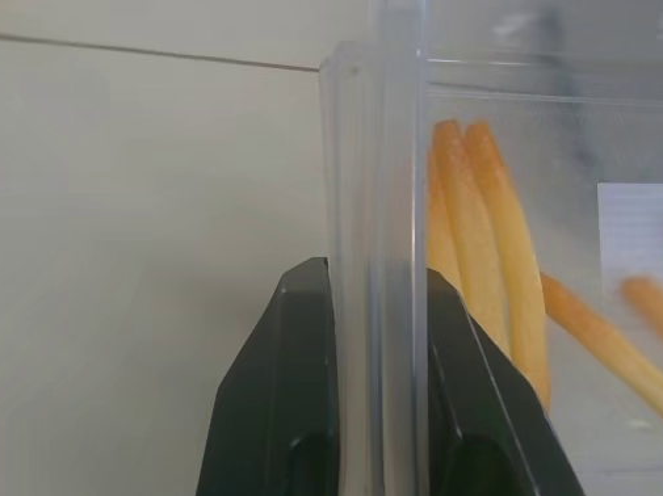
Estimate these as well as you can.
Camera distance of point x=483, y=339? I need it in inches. 2.8
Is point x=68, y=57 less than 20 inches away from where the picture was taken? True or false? true
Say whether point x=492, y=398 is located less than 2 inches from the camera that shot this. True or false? false
